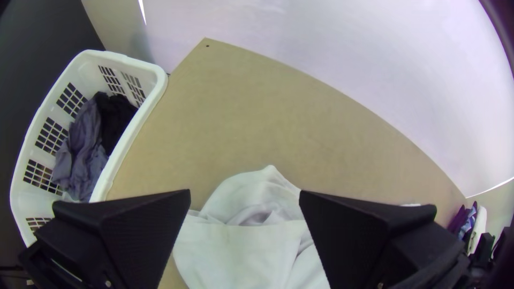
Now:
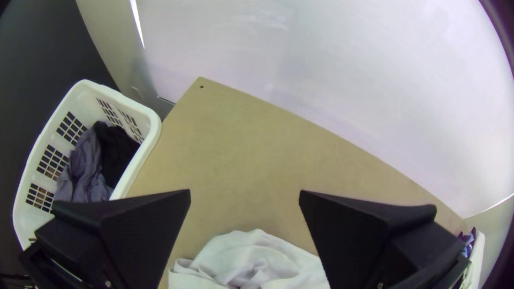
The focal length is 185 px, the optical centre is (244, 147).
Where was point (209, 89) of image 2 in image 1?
[214, 48]
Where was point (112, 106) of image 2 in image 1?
[115, 71]
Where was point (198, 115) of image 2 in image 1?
[204, 70]
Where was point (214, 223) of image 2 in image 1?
[223, 169]
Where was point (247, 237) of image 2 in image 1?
[259, 174]
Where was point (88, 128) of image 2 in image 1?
[88, 99]
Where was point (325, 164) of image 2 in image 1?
[330, 116]
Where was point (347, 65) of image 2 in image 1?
[346, 29]
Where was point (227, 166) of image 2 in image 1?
[234, 113]
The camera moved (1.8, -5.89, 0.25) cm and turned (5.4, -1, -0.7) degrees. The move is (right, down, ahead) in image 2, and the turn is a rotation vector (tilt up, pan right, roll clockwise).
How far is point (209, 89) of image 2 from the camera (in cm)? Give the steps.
Match in image 1: (214, 48)
Lens distortion: too large to triangulate
Depth ≈ 37.1 cm
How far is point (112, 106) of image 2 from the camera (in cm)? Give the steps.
Match in image 1: (115, 71)
Lens distortion: too large to triangulate
Depth ≈ 37.1 cm
